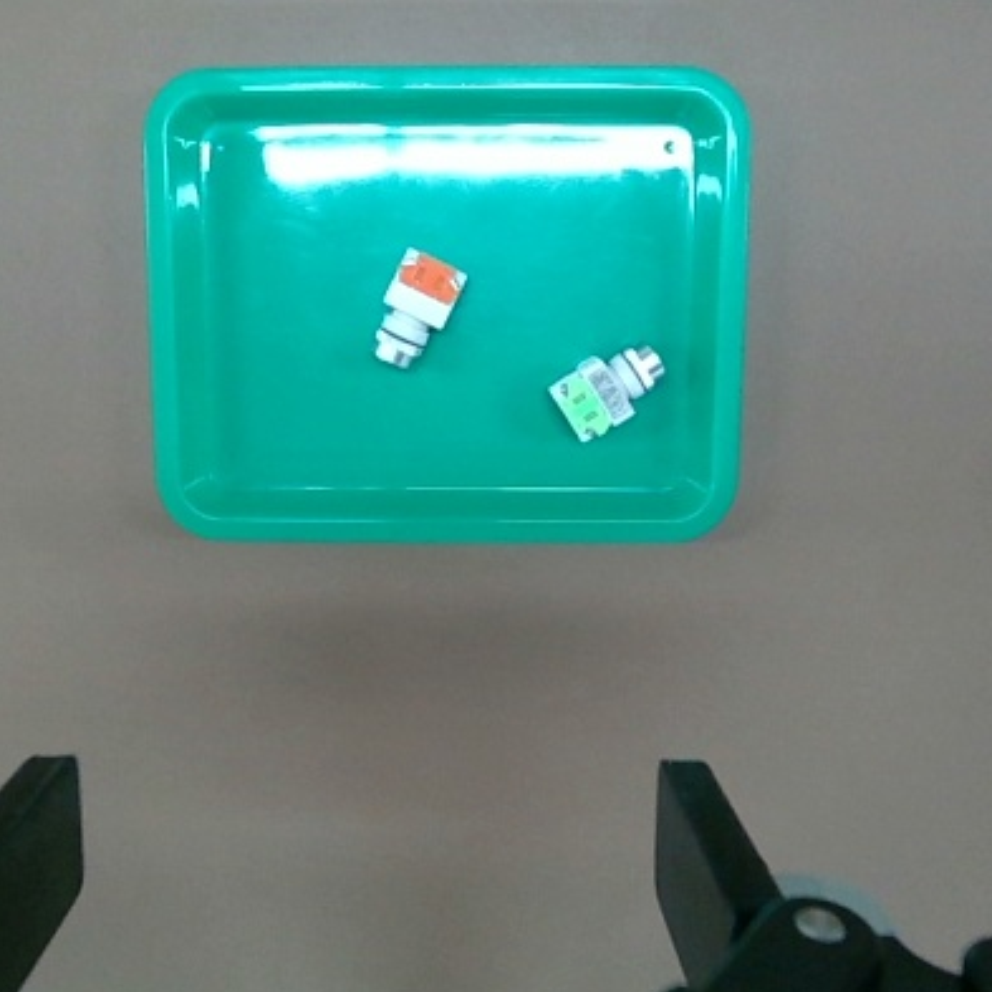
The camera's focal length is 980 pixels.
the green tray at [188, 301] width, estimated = 33.0 cm
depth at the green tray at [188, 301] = 55.8 cm
